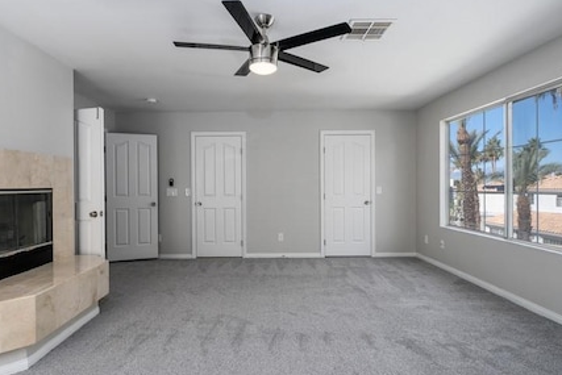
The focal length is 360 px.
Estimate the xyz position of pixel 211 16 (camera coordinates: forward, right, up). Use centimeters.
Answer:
(260, -50, 121)

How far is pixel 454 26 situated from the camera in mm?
2921

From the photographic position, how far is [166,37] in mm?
2948

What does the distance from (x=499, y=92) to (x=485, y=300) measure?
2136mm

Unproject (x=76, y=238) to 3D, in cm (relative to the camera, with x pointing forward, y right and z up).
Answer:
(368, -214, -54)

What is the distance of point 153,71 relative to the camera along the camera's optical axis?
381 centimetres

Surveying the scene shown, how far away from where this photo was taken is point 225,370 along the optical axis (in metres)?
2.25

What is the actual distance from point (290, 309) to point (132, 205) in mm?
3375

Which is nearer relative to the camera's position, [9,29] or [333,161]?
[9,29]

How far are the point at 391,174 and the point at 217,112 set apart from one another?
301cm

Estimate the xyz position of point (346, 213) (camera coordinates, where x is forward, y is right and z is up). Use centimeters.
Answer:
(601, 106, -44)

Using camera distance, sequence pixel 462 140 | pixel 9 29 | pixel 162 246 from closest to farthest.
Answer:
pixel 9 29 < pixel 462 140 < pixel 162 246

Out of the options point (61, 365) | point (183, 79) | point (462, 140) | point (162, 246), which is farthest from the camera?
point (162, 246)

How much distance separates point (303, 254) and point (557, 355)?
3.74m

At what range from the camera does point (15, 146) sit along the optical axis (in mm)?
2758

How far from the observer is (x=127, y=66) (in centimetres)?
363

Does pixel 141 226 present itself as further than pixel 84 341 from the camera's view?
Yes

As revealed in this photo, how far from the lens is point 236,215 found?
591 centimetres

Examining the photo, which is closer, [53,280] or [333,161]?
[53,280]

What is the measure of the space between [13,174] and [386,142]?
16.7 ft

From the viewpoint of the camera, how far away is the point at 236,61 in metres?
3.54

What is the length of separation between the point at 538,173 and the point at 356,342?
2411mm

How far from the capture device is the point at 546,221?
345cm
